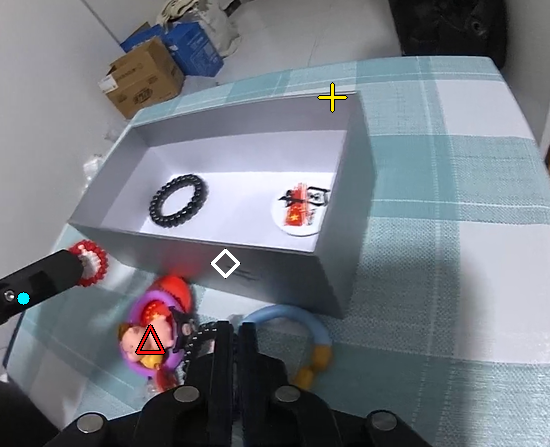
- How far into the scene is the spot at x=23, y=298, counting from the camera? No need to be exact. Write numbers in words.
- Ten centimetres
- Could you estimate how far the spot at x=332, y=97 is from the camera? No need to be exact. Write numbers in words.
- Fifteen centimetres
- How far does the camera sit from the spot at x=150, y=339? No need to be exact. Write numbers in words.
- Sixteen centimetres
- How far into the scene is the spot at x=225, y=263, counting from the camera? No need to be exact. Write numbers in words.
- Fourteen centimetres
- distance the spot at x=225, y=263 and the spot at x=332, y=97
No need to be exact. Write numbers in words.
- Ten centimetres
